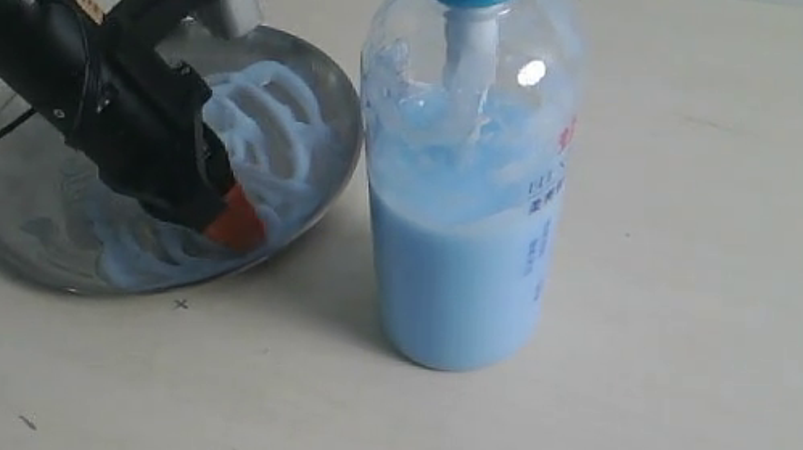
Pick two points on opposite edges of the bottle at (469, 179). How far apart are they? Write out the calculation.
Physical span ~ 8.0 cm
Edges: (369, 179), (565, 179)
Span in the image = 565 - 369 = 196 px
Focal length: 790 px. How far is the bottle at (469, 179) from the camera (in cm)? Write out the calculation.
Distance = focal length * physical span / span in the image = 790 * 8.0 / 196 = 32.2 cm
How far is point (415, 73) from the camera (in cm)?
29.3
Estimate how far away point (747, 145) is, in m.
0.485
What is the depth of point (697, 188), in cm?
47.0
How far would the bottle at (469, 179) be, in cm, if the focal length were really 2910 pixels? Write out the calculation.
Distance = focal length * physical span / span in the image = 2910 * 8.0 / 196 = 118.8 cm
